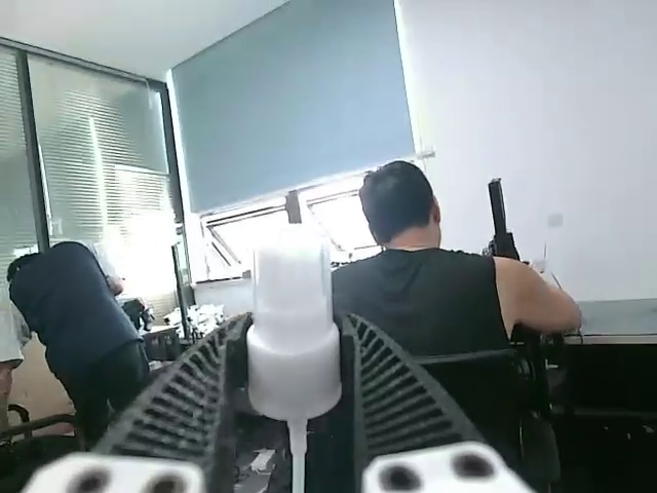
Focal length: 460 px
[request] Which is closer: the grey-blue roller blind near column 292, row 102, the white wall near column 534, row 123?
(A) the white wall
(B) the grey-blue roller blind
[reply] A
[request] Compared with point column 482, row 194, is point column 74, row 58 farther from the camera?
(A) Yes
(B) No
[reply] A
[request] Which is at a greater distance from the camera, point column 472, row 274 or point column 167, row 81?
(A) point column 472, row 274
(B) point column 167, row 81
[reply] B
